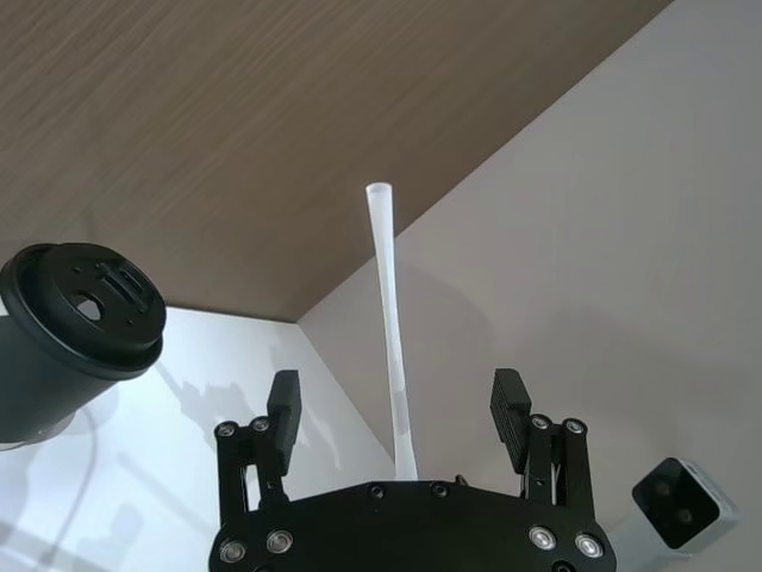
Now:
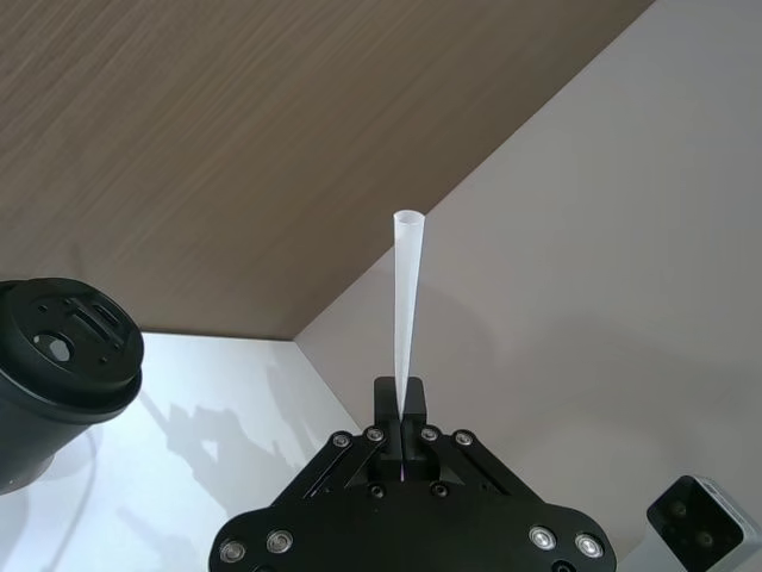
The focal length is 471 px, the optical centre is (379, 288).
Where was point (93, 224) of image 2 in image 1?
[117, 196]
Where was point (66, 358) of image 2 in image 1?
[97, 317]
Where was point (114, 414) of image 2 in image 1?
[138, 373]
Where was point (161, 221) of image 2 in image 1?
[180, 197]
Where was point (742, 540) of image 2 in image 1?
[718, 517]
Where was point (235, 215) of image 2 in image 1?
[250, 195]
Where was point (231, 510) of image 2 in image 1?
hidden
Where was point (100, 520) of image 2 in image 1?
[116, 475]
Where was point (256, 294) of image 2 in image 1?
[264, 275]
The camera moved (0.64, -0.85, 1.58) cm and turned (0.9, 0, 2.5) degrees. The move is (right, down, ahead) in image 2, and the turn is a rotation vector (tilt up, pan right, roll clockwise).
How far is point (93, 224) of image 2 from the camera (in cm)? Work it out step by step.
Same point in image 1: (117, 196)
Lens distortion: small
Corrected for the turn = (117, 196) rotated by (-0.9, 0, -2.5) degrees = (114, 215)
Shift in x = 114 - 93 = 21 px
Pixels from centre = 114 - 379 = -265 px
Depth = (focal length × move right - pixels from centre × move ahead) / shift = (471 × 0.64 - (-265) × 1.58) / 21 = (301.44 - (-418.7)) / 21 = 720.14 / 21 = 34.3 cm
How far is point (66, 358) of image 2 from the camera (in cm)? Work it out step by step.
Same point in image 1: (97, 317)
Lens distortion: small
Corrected for the turn = (97, 317) rotated by (-0.9, 0, -2.5) degrees = (98, 337)
Shift in x = 98 - 66 = 32 px
Pixels from centre = 98 - 379 = -281 px
Depth = (focal length × move right - pixels from centre × move ahead) / shift = (471 × 0.64 - (-281) × 1.58) / 32 = (301.44 - (-443.98)) / 32 = 745.42 / 32 = 23.3 cm
